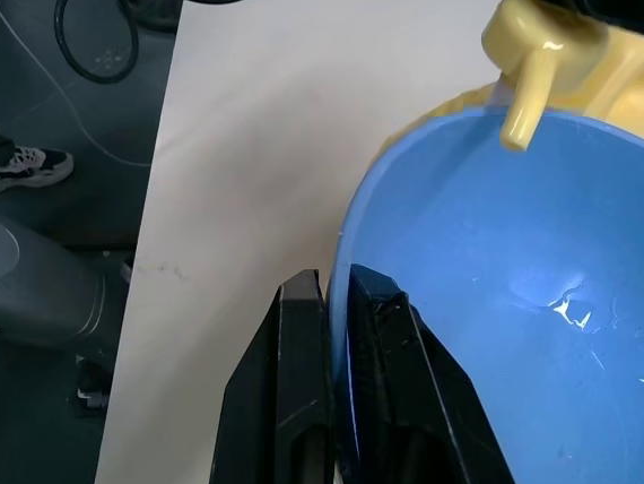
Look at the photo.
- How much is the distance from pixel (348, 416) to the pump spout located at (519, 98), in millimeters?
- 84 mm
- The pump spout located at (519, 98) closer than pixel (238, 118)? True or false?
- True
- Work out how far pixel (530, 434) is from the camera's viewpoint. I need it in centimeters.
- 13.2 cm
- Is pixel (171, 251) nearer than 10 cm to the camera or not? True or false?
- False
